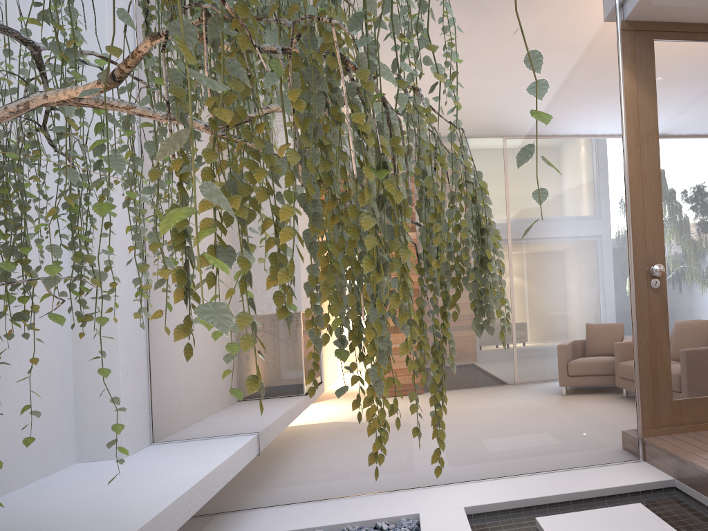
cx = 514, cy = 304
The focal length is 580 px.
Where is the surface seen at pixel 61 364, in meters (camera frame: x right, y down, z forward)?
(-1.95, 0.26, 2.49)

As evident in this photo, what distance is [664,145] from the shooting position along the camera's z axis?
3482 millimetres

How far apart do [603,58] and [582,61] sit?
130 millimetres

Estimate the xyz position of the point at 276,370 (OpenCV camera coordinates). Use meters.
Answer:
(-1.25, 0.34, 3.02)

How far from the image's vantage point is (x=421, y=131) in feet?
3.80

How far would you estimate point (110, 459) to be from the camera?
8.52 feet

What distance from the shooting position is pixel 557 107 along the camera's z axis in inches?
132

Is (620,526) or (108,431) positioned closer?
(620,526)

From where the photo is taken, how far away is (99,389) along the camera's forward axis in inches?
102

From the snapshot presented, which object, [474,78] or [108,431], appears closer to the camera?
[108,431]

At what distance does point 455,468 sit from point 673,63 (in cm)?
268

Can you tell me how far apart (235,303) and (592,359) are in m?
1.95

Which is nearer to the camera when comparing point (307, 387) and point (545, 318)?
point (307, 387)

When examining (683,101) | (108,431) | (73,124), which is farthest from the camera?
(683,101)

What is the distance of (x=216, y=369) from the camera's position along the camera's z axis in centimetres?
296

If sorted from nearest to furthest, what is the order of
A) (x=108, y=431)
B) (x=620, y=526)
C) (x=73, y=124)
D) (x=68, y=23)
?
(x=73, y=124)
(x=68, y=23)
(x=620, y=526)
(x=108, y=431)

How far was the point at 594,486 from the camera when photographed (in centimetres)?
299

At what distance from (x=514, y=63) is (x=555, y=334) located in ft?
5.12

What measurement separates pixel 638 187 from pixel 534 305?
93cm

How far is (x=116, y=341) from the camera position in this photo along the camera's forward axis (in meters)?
2.61

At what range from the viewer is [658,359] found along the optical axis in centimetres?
343

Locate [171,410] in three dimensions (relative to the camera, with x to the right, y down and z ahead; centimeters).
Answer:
(-173, 53, 292)

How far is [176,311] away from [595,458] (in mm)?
2383
